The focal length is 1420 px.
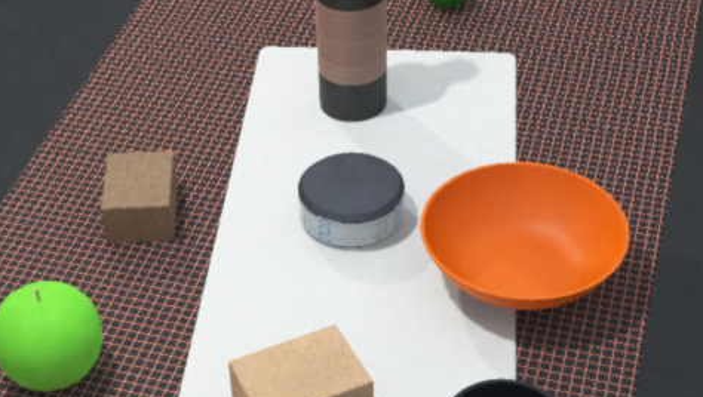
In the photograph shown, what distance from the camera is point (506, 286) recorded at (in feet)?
3.548

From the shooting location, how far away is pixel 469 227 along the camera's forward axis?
3.675 ft

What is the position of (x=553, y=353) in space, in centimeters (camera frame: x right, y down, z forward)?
(14.5, 11.2, 103.7)

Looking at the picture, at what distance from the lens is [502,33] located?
4.417 feet

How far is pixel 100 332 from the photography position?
3.284 feet

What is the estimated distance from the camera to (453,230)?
1110mm

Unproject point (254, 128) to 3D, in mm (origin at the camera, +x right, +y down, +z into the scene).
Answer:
(-85, -62, 1242)

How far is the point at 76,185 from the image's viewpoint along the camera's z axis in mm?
1189

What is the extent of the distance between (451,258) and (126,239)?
0.259m

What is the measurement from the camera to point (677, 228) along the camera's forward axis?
2.148m

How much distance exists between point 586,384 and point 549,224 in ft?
0.516

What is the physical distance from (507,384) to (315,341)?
0.546 feet

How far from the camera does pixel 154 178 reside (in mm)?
1136

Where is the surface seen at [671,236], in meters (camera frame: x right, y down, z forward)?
(0.470, 0.056, 2.136)

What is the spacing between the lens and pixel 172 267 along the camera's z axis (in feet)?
3.644
